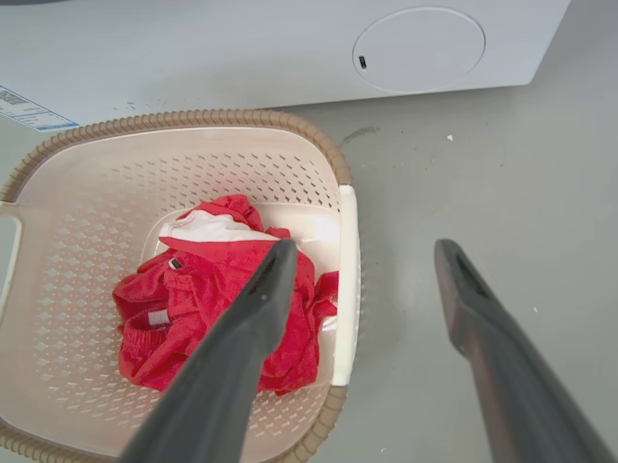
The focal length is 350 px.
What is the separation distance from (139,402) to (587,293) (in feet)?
1.40

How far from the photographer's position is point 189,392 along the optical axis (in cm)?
7.1

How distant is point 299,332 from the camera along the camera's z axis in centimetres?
34.0

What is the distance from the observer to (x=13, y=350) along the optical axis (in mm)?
328

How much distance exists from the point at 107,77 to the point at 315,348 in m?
0.35

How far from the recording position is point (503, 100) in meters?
0.37

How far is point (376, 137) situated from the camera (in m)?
0.40

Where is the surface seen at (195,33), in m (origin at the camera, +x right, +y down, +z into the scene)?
(-0.098, -0.173, 0.317)

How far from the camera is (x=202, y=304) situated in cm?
33.3

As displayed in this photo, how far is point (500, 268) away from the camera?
1.081ft

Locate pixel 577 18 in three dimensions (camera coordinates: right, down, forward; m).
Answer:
(0.308, -0.249, 0.358)

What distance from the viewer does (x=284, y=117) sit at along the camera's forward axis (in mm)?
269

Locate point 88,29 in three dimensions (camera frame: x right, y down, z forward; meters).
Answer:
(-0.189, -0.174, 0.321)

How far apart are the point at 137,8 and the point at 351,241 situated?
25.5cm

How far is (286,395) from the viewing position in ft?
1.06

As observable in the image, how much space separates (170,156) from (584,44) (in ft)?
1.51

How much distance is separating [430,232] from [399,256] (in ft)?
0.14

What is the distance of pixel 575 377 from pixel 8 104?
69.0cm
